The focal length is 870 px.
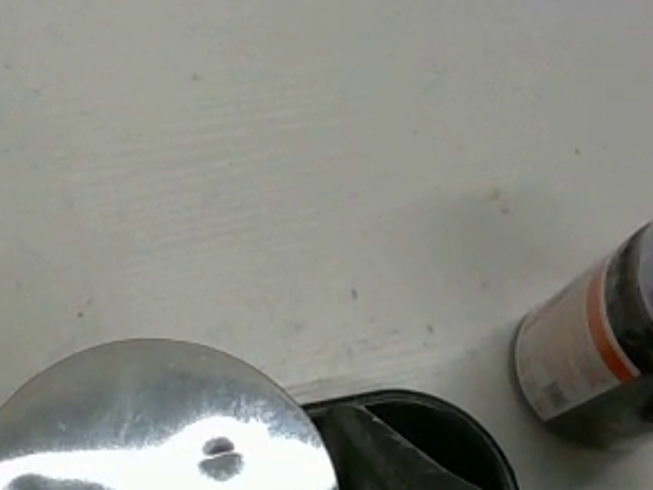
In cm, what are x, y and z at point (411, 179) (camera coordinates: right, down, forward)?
(3.3, -2.6, 36.4)

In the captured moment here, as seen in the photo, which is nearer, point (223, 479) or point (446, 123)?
point (223, 479)

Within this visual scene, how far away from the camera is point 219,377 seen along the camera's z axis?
13.3 cm

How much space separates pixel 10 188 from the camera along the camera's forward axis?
1.044 ft

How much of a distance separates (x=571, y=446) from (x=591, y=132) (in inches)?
5.51

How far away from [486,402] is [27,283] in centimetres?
17.4

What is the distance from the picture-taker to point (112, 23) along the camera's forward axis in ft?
1.186

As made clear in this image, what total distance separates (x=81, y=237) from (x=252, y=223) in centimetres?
6.6

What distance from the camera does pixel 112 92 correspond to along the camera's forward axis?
347mm

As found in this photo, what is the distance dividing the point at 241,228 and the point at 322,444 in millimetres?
210

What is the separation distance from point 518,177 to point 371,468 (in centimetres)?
27.8

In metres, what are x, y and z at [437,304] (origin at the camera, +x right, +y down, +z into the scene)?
(0.041, 0.023, 0.343)

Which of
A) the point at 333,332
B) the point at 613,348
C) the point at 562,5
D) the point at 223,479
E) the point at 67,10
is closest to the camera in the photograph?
the point at 223,479

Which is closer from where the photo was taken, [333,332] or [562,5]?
[333,332]

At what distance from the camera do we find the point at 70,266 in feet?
1.020

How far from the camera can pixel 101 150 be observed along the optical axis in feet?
1.098

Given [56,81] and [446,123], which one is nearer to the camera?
[56,81]

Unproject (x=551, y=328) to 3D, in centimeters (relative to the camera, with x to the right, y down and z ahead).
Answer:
(7.6, 2.9, 31.3)

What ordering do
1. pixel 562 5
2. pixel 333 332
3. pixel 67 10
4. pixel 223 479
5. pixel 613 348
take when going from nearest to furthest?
pixel 223 479 → pixel 613 348 → pixel 333 332 → pixel 67 10 → pixel 562 5

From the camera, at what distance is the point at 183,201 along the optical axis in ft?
1.097

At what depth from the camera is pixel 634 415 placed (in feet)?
0.967

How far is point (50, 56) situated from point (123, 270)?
9.9 centimetres

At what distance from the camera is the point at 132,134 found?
1.119 feet
